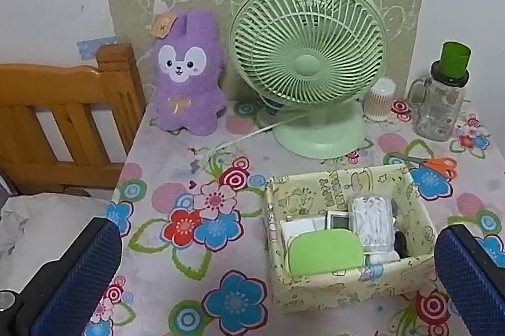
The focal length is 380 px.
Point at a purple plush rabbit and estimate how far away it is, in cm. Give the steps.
Position in the image: (187, 98)
Endpoints: (187, 129), (192, 10)
Size in the image = √((192 − 187)² + (129 − 10)²) = 119 px
Physical size ≈ 21.6 cm
Distance from the camera = focal length × physical size ÷ size in the image = 380 × 21.6 ÷ 119 = 69.0 cm
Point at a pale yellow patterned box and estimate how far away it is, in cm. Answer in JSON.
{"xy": [293, 195], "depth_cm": 50.2}
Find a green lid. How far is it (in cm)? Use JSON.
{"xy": [453, 62], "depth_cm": 58.6}
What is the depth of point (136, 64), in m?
0.725
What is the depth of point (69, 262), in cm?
8.2
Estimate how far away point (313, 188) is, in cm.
50.0
